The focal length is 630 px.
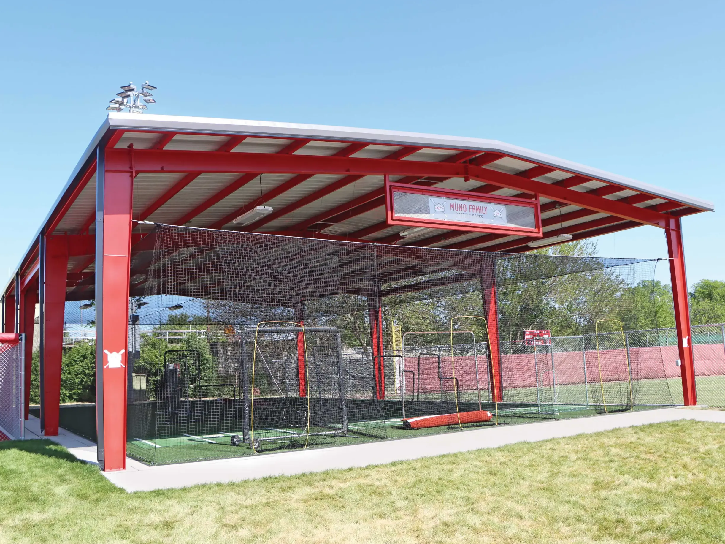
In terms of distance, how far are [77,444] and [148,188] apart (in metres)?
4.64

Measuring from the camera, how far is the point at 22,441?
11.2m

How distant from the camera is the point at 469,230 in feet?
37.1

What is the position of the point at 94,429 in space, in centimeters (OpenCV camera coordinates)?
(-561, 331, 1324)

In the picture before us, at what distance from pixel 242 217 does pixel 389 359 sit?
7.41 m

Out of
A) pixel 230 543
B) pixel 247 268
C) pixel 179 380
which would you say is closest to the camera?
pixel 230 543

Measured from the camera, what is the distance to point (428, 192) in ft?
35.5

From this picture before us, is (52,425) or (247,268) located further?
(52,425)

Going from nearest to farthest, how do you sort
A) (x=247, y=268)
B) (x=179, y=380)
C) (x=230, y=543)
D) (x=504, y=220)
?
1. (x=230, y=543)
2. (x=247, y=268)
3. (x=504, y=220)
4. (x=179, y=380)

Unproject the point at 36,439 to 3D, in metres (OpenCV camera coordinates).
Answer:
(-6.04, 3.10, 11.73)

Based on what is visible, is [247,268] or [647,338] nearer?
[247,268]

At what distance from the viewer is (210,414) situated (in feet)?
36.5

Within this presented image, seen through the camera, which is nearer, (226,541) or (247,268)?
(226,541)

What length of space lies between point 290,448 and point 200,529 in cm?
424

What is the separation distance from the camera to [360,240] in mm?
17076

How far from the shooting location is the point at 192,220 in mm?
14138

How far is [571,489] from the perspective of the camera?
632 cm

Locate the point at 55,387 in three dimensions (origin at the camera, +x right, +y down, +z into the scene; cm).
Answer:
(-611, 230, 1254)

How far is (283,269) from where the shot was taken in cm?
997

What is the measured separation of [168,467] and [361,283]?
4.81 metres

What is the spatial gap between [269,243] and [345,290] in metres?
1.77

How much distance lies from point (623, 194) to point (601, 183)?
1.11 metres

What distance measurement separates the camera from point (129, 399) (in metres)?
12.5
